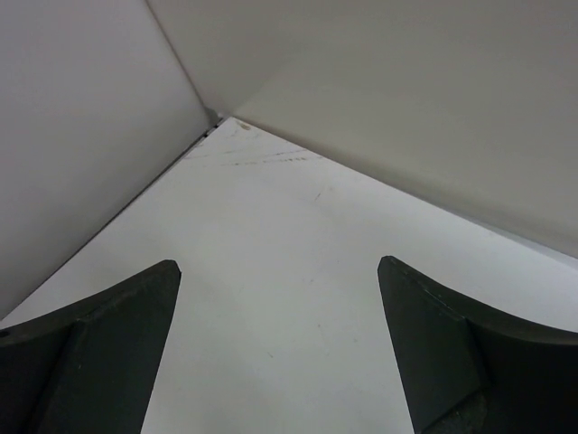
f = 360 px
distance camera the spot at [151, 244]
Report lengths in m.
0.57 m
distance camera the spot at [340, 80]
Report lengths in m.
0.44 m
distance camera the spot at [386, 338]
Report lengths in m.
0.38 m
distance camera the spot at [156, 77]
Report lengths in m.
0.69 m
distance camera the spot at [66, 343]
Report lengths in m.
0.07 m
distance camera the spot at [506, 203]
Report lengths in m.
0.41 m
